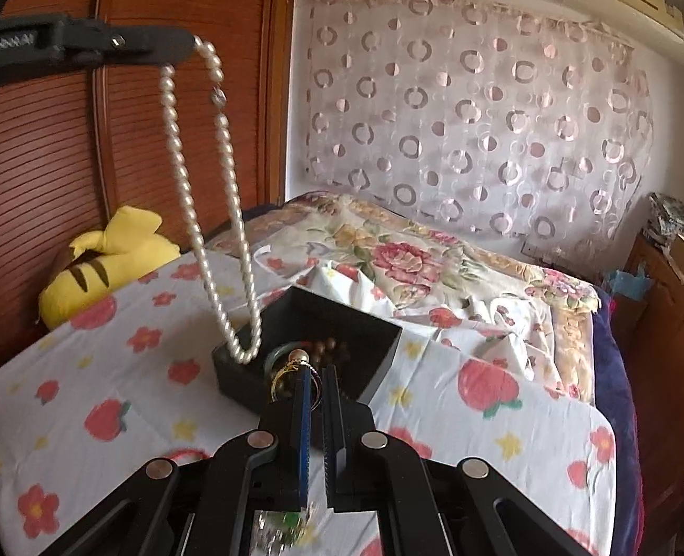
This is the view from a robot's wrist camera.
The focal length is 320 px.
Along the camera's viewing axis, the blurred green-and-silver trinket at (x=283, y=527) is 7.1in out.
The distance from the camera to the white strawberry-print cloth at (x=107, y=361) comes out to 11.5in.
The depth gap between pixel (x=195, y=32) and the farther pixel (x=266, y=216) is 19.6in.
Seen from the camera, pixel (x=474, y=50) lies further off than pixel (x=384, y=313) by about 24.8in.
